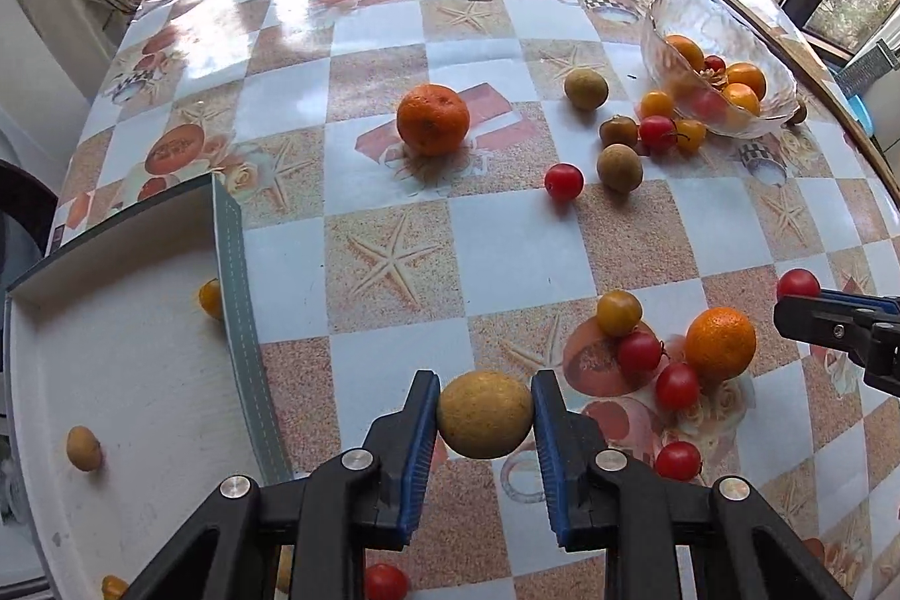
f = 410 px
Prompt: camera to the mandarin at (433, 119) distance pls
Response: 7.4 inches

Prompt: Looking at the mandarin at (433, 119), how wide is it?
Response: 1.5 inches

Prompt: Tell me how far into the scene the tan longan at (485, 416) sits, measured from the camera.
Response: 4.0 inches

